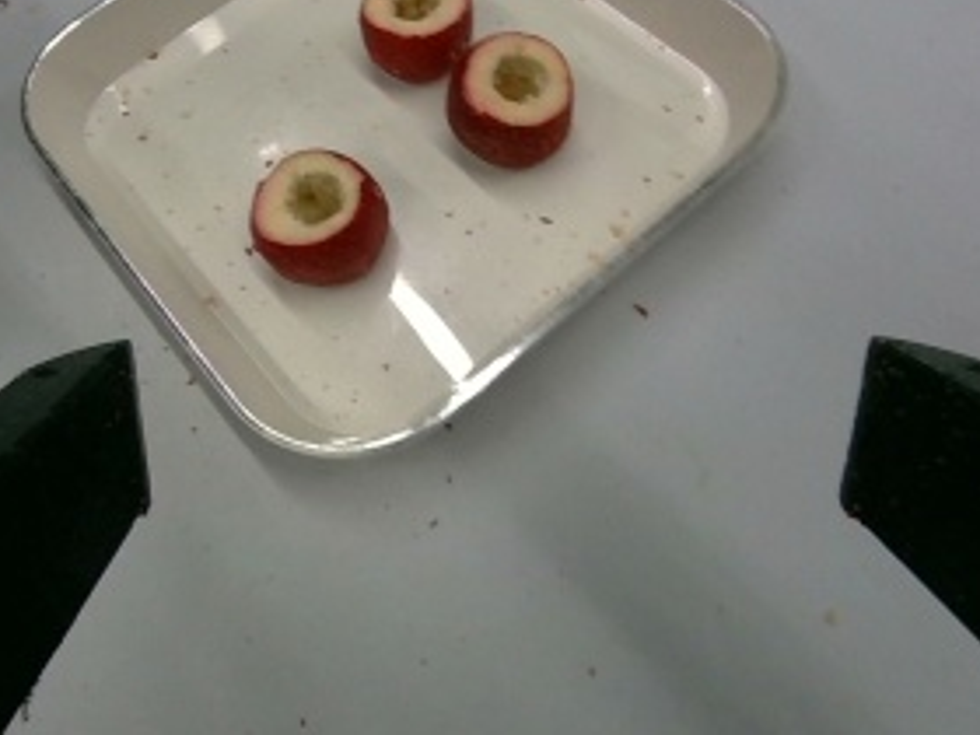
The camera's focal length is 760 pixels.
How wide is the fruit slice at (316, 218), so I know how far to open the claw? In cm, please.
2.9 cm.
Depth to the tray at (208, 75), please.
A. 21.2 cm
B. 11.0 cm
A. 21.2 cm
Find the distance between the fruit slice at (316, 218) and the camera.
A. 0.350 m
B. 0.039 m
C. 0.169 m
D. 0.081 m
C. 0.169 m
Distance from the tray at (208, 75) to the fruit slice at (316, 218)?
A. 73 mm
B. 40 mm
A. 73 mm
